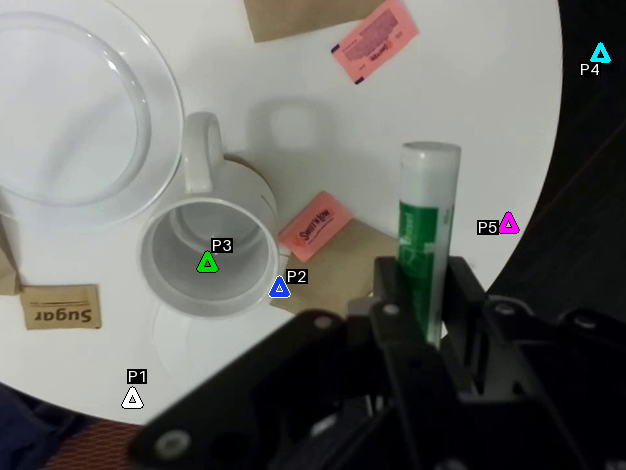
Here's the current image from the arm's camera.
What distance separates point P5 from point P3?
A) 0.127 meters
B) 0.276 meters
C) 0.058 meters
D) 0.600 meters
B
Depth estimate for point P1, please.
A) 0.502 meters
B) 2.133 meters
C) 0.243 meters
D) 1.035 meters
A
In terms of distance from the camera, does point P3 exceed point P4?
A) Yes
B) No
B
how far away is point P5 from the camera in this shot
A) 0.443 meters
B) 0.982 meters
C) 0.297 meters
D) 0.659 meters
A
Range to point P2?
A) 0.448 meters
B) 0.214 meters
A
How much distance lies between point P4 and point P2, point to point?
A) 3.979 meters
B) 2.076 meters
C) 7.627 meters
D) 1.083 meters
D
